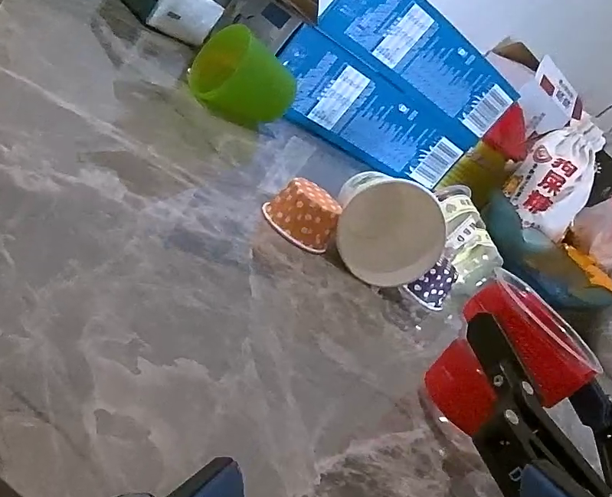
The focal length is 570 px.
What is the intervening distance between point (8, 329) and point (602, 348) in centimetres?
75.2

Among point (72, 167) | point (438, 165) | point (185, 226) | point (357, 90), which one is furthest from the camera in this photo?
point (438, 165)

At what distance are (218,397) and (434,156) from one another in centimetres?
63.2

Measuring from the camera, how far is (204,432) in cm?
17.3

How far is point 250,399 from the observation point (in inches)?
7.95

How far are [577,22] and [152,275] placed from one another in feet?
3.714

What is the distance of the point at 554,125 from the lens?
1023 millimetres

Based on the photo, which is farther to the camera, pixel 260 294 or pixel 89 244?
pixel 260 294

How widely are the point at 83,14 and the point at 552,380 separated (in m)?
0.527

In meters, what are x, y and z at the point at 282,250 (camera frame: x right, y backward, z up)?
(-0.014, -0.333, -0.001)

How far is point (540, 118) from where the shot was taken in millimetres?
988

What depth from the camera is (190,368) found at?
0.197 metres

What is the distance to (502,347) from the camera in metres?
0.235

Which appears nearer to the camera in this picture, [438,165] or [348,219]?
[348,219]

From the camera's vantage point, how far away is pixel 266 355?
0.760 feet

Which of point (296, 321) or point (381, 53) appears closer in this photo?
point (296, 321)

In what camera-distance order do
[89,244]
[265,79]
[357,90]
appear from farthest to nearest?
[357,90], [265,79], [89,244]

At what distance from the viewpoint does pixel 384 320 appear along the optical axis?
1.121 feet

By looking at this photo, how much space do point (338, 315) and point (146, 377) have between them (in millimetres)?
147

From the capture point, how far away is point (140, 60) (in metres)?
0.490

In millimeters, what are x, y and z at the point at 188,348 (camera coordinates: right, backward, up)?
(-44, -205, -35)

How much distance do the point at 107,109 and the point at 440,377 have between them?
0.851 feet

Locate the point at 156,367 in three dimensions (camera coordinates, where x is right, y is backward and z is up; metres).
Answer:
(-0.051, -0.186, -0.039)
